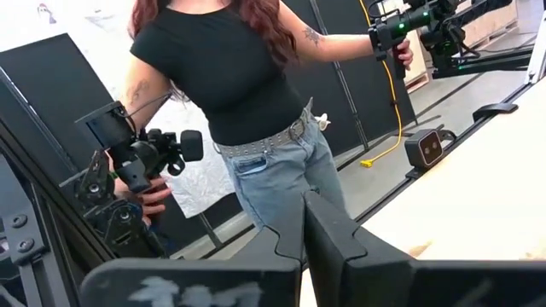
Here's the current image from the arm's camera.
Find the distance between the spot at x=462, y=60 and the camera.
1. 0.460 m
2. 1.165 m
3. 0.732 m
3
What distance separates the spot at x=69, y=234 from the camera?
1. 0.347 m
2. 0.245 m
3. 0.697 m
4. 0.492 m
2
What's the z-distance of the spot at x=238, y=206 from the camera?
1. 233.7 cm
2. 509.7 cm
1
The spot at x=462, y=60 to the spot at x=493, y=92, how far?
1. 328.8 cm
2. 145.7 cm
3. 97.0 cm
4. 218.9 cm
4
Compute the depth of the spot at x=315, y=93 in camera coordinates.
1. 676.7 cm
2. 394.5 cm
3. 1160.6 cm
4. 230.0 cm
4
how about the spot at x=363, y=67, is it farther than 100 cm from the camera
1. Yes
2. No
1
